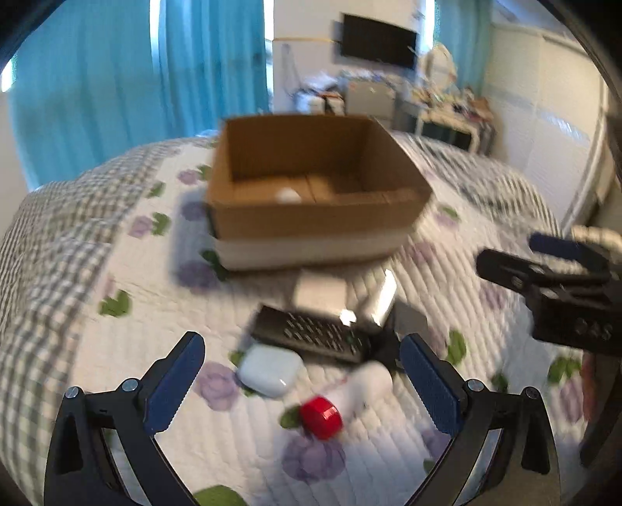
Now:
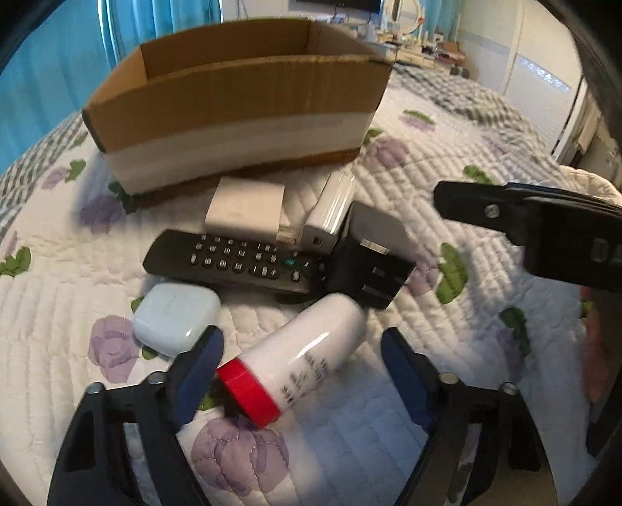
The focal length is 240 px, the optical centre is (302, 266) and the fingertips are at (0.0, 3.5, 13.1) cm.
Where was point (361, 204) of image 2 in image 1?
[400, 302]
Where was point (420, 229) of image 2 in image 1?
[437, 318]
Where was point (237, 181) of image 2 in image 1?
[313, 274]
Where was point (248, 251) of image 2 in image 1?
[323, 330]
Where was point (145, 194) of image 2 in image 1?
[239, 271]
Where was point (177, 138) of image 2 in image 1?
[278, 241]
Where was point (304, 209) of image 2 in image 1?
[358, 299]
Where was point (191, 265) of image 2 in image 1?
[286, 337]
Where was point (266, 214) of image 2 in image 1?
[334, 303]
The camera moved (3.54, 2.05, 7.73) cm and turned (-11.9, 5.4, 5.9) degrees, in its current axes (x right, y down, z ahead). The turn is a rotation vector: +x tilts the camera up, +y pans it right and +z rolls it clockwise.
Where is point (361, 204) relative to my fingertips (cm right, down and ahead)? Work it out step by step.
In image 1: (400, 302)
Lens distortion: too large to triangulate
Depth by eye ~ 15.5 cm
Right of the camera ~ 4.0 cm
Down from the camera ~ -4.2 cm
Offset = (right, down, depth) - fingertips = (4.0, -4.2, 15.5) - (0.0, 3.5, 13.1) = (4.0, -7.7, 2.4) cm
Would closing now pinch that exact spot? no
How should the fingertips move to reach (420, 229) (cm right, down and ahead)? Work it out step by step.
In image 1: (437, 318)
Lens distortion: too large to triangulate
Depth by eye ~ 17.2 cm
Right of the camera ~ 9.4 cm
Down from the camera ~ -3.0 cm
Offset = (right, down, depth) - fingertips = (9.4, -3.0, 17.2) - (0.0, 3.5, 13.1) = (9.4, -6.5, 4.1) cm
Would closing now pinch that exact spot? no
